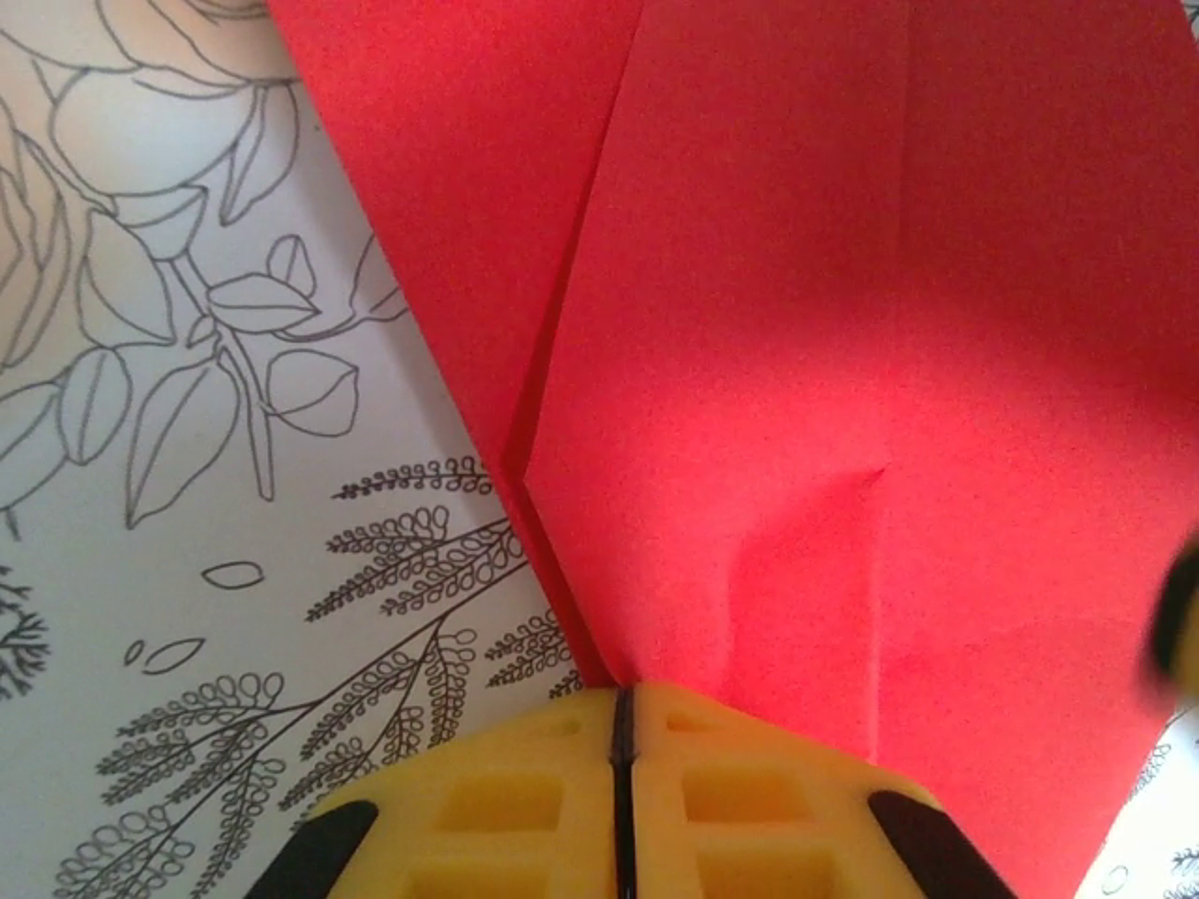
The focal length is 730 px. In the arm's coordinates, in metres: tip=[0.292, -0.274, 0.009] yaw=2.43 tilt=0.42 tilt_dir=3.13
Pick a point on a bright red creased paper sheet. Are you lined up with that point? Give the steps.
Bright red creased paper sheet: at (800, 298)
Where the gripper would land: (619, 717)
Error right in the picture ≈ 0.021 m
Error up in the picture ≈ 0.052 m
Picture right, in the arm's axes = (cos(yaw), sin(yaw)) = (cos(2.43), sin(2.43)) = (-0.757, 0.653)
Picture up, in the arm's axes = (-sin(yaw), cos(yaw)) = (-0.653, -0.757)
Move = error right × picture right + error up × picture up = 0.021 × (-0.757, 0.653) + 0.052 × (-0.653, -0.757) = (-0.050, -0.026) m
Goal = tip + move = (0.292, -0.274) + (-0.050, -0.026) = (0.242, -0.300) m
Distance to move = √((-0.050)² + (-0.026)²) = 0.056 m
Lined up (within 0.02 m)? 0.056 ≥ 0.02, so no
